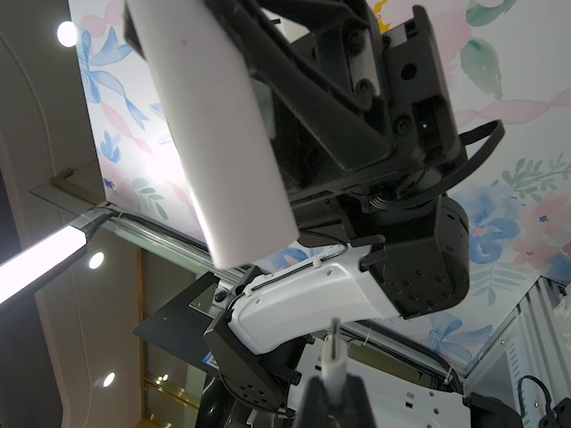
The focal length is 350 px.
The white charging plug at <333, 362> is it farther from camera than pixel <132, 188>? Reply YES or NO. NO
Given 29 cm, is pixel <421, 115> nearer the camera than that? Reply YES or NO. YES
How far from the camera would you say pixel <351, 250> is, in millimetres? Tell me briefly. Pixel <351, 250> has a depth from the camera of 268 mm.
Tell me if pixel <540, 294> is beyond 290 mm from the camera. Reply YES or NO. YES
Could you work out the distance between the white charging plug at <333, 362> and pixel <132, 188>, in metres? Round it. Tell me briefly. The distance of the white charging plug at <333, 362> from pixel <132, 188> is about 0.83 m.
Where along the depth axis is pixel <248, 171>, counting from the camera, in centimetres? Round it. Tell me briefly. In camera coordinates, pixel <248, 171> has a depth of 9 cm.
